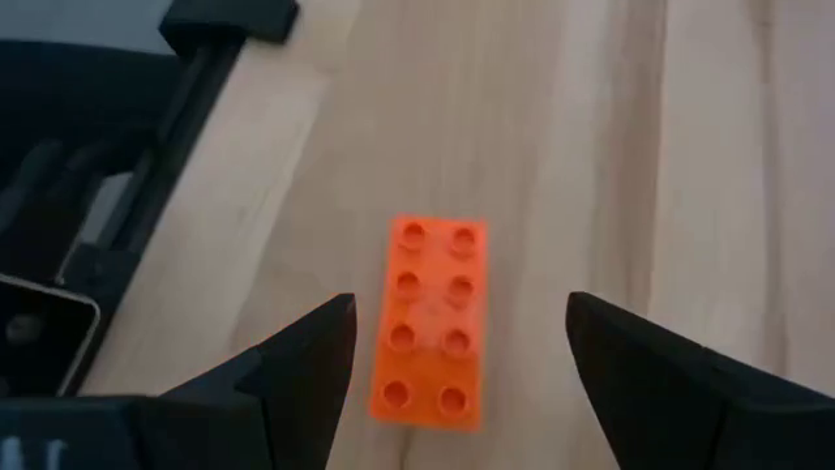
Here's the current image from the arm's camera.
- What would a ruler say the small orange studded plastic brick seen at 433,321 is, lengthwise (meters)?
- roughly 0.063 meters
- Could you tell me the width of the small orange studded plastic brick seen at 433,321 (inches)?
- roughly 1.2 inches
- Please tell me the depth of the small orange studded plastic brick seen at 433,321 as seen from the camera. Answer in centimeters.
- roughly 12.8 centimeters
